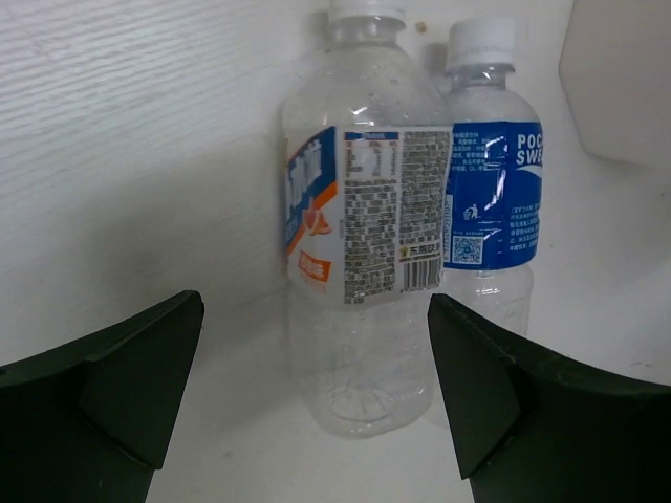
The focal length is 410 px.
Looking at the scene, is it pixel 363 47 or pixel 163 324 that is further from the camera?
pixel 363 47

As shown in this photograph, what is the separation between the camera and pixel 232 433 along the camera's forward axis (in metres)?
0.226

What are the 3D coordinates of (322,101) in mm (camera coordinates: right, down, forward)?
(-2, -59, 158)

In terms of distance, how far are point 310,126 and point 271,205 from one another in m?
0.056

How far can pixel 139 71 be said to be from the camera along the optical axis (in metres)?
0.165

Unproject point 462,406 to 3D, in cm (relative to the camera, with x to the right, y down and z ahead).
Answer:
(3.7, 4.1, 11.2)

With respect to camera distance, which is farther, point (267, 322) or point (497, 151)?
point (267, 322)

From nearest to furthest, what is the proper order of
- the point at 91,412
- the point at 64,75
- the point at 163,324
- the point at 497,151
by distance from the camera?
the point at 91,412 → the point at 163,324 → the point at 64,75 → the point at 497,151

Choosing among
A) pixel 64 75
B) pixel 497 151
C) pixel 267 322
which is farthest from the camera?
pixel 267 322

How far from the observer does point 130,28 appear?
0.160 metres

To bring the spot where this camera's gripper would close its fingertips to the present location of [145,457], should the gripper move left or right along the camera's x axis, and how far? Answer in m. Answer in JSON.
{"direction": "left", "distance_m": 0.042}

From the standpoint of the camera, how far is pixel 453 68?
195 mm

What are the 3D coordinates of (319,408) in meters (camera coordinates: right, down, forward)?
(-0.005, 0.090, 0.241)

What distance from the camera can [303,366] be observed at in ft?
0.762

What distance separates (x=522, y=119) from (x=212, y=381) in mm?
195

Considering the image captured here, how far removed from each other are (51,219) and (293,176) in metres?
0.100

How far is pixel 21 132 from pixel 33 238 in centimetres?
4.1

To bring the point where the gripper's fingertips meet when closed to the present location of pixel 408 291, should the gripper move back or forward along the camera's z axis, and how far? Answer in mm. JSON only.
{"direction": "forward", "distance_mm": 24}

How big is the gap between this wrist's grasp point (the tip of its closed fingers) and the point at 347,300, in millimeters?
23

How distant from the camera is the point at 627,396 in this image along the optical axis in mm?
51

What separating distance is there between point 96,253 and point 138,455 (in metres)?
0.103

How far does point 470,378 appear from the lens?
0.348 ft

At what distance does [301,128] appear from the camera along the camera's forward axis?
16.3cm

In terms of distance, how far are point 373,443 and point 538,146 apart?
0.205 meters

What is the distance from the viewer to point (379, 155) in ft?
0.503

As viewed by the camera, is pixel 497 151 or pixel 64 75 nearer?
pixel 64 75

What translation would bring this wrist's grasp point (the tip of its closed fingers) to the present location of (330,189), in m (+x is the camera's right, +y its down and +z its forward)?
(0.007, -0.042, 0.006)
